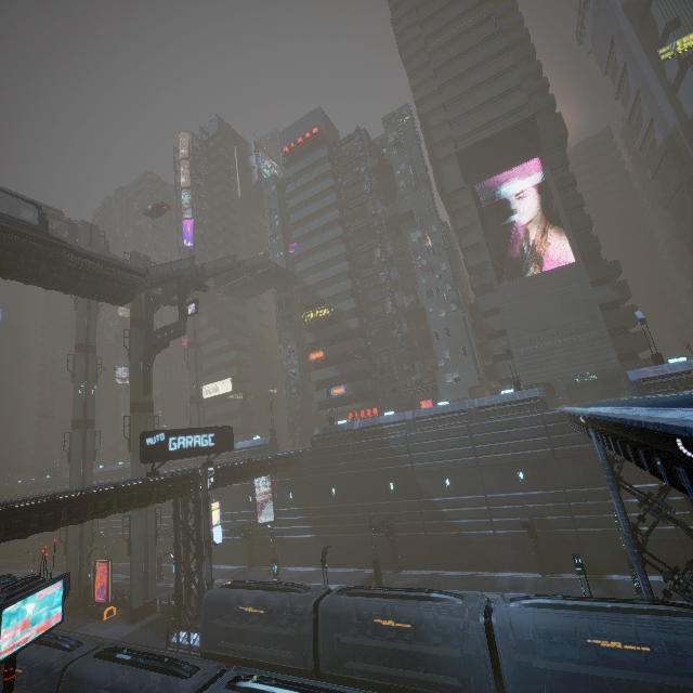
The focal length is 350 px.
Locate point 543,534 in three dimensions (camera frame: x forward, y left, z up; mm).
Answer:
(27422, -15553, -14868)

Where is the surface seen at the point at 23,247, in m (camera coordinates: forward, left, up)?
(25.00, 23.32, 7.15)

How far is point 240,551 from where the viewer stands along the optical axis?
136 ft

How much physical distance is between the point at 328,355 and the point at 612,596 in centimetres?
3755

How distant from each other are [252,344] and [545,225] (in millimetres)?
56020

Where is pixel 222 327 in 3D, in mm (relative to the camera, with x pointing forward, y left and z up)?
(65062, 23280, 3558)

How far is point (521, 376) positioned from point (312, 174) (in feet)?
146

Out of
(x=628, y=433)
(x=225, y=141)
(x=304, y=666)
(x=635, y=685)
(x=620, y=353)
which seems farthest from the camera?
(x=225, y=141)

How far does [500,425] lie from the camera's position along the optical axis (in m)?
30.0

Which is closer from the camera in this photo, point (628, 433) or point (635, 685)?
point (628, 433)

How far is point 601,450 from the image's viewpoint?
1580 centimetres

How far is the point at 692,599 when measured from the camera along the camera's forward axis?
45.4 ft

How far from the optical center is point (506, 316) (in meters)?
41.4

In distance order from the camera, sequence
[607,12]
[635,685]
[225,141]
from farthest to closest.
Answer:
[225,141]
[607,12]
[635,685]

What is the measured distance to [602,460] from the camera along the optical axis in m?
15.8

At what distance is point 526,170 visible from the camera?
58281 mm

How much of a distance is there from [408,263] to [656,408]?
146 ft

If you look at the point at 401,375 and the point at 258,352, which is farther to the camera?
the point at 258,352

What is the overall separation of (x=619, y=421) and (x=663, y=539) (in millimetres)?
27032

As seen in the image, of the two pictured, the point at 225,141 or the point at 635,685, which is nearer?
the point at 635,685

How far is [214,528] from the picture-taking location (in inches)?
1110

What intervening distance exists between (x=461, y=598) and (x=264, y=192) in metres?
66.4

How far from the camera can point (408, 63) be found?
192ft
